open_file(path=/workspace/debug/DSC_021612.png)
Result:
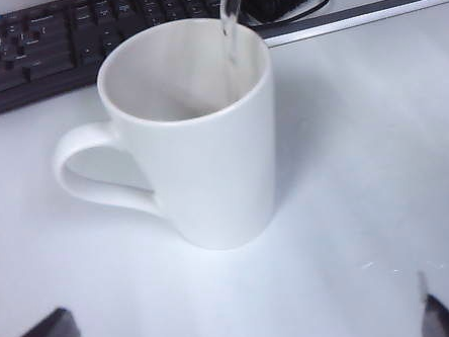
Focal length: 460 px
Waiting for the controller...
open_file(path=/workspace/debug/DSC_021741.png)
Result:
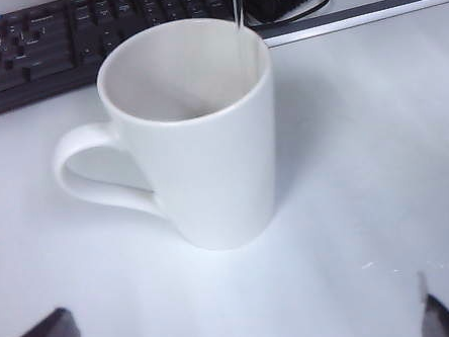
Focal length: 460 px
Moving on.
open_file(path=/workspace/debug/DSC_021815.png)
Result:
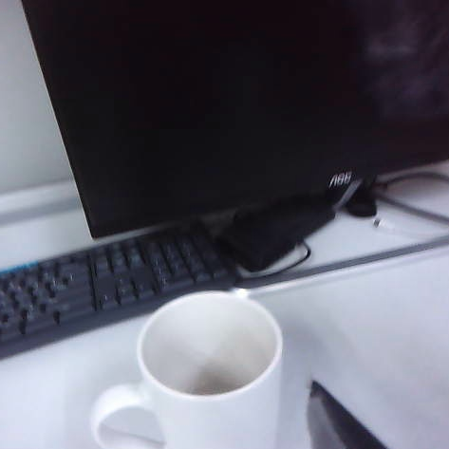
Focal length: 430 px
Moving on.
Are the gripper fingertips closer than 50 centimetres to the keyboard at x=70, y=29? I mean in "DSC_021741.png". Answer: yes
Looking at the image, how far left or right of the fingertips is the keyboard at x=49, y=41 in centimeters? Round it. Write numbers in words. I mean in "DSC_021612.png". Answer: left twenty-one centimetres
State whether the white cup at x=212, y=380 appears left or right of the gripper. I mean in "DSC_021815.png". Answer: right
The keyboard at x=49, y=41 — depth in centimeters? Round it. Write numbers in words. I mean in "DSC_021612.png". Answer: forty-two centimetres
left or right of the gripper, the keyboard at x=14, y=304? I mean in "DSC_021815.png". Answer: left
